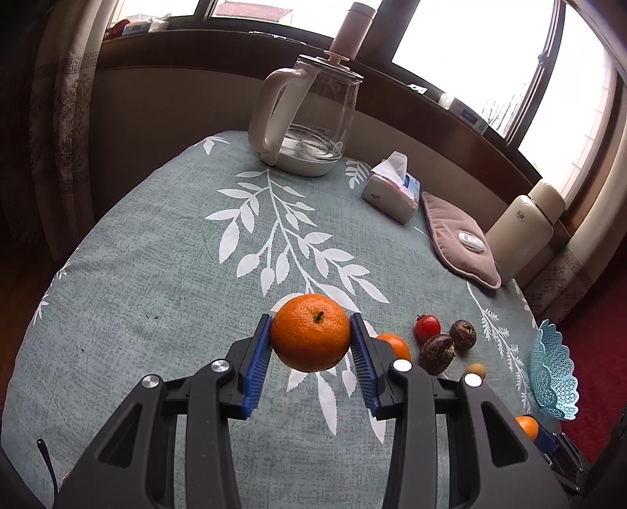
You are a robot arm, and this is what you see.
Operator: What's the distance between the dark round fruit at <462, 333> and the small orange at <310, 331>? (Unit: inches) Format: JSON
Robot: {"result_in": 8.9}
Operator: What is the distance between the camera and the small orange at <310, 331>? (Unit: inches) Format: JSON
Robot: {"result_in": 4.0}
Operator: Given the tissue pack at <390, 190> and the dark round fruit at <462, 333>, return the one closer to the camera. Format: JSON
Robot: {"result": "dark round fruit"}
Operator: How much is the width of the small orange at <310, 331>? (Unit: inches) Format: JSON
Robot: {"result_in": 1.4}
